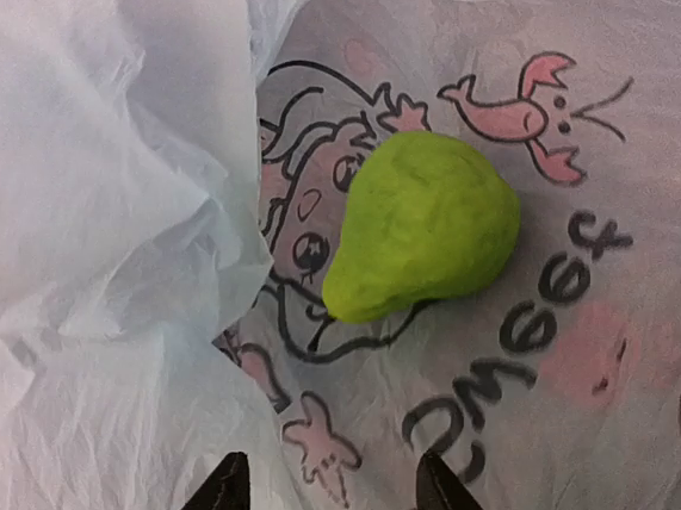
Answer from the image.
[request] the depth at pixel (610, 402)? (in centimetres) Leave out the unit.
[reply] 12.2
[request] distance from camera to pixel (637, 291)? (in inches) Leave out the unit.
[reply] 5.1
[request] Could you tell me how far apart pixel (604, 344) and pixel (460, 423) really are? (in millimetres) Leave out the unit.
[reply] 67
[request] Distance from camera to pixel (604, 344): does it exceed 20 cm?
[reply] nope
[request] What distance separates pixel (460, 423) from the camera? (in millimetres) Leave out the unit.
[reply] 157
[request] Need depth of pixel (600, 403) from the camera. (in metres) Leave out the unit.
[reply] 0.124
